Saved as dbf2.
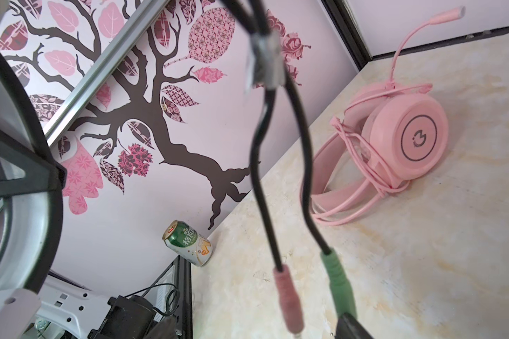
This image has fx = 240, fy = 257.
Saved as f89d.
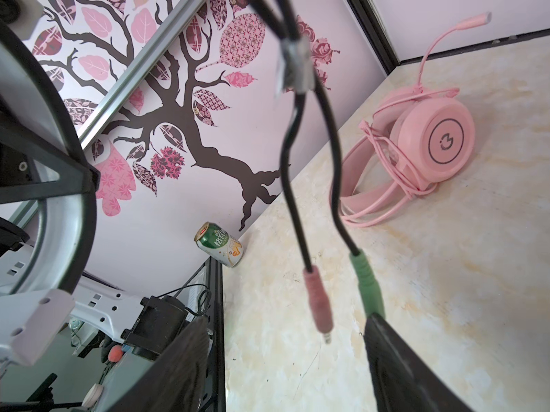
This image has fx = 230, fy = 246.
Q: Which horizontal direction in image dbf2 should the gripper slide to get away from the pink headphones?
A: left
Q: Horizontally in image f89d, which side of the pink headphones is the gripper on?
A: left
